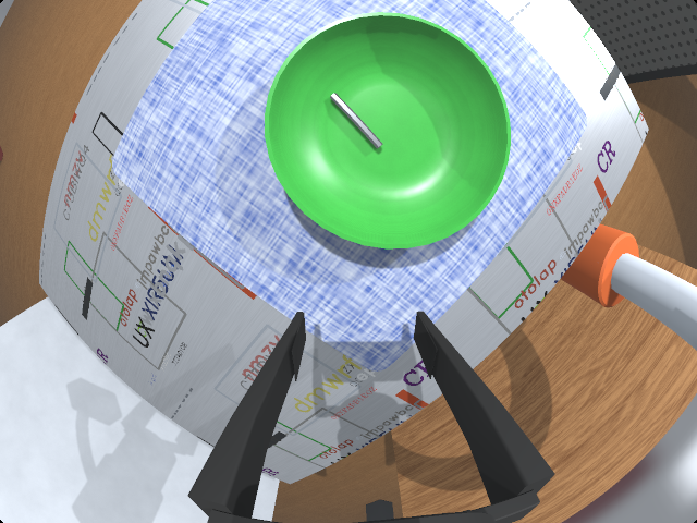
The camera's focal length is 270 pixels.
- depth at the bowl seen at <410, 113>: 0.171 meters
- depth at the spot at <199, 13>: 0.140 meters
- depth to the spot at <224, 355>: 0.241 meters
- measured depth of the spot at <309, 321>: 0.226 meters
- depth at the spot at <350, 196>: 0.183 meters
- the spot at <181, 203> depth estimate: 0.194 meters
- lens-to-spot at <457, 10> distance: 0.142 meters
